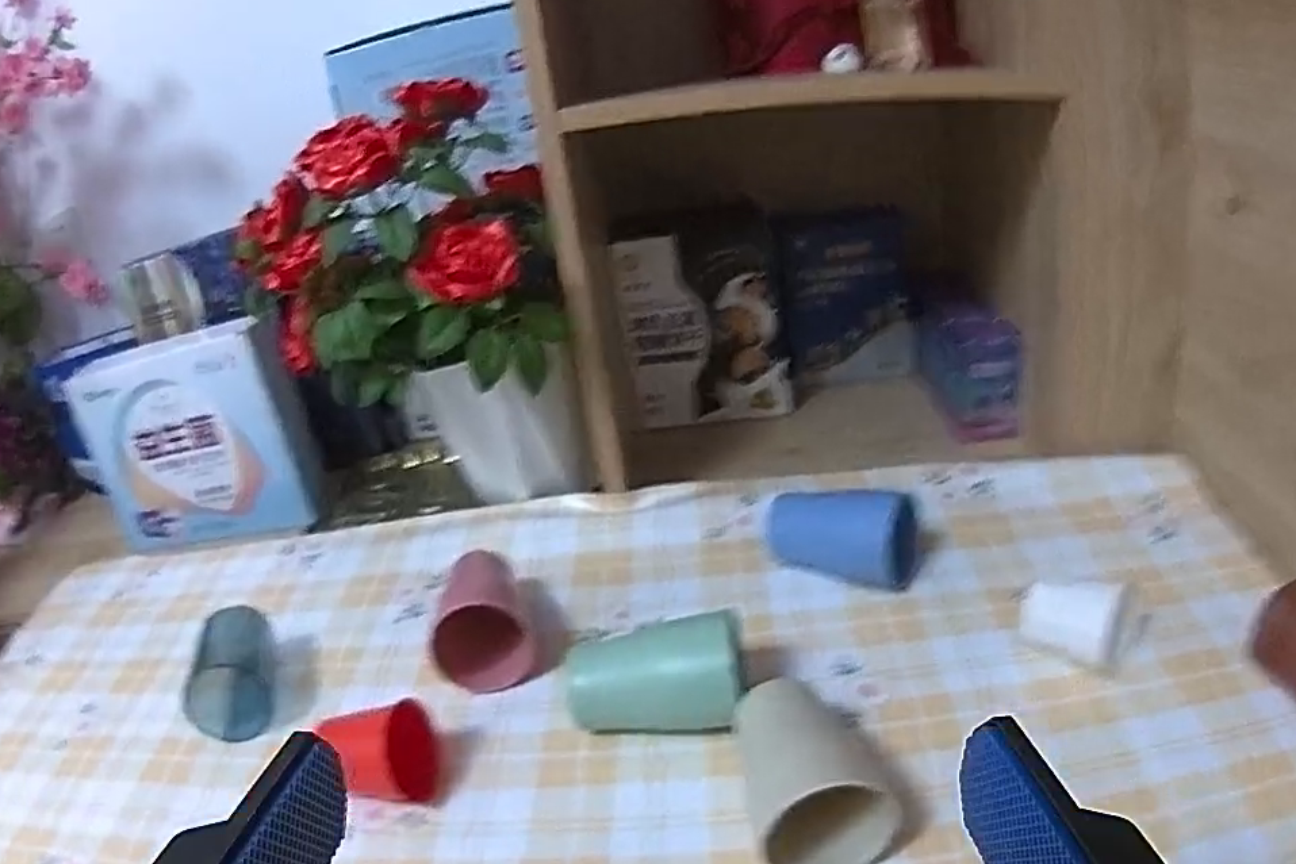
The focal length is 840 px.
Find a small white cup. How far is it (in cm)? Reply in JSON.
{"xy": [1082, 621], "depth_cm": 47.4}
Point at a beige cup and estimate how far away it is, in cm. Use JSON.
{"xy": [828, 816], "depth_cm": 42.3}
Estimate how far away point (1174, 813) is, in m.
0.384
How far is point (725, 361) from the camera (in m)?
0.912
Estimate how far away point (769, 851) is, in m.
0.394
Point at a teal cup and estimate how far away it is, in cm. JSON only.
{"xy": [670, 675], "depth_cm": 48.4}
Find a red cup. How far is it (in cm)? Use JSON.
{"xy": [391, 755], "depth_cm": 47.5}
